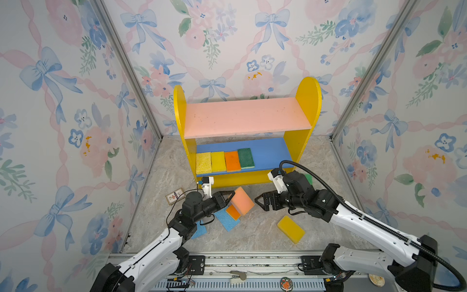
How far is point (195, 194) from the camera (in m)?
0.633
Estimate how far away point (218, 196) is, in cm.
69.3
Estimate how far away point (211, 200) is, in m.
0.705
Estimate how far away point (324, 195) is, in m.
0.536
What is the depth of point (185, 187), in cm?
99.2
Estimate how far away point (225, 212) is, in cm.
87.8
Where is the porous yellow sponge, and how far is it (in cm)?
(203, 160), 90.8 cm
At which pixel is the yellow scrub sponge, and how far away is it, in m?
(218, 161), 0.901 m
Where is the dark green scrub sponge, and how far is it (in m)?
(246, 161), 0.898 m
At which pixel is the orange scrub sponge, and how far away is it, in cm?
(232, 161), 90.8 cm
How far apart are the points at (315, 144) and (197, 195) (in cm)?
90.1
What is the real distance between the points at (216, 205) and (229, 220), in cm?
20.4
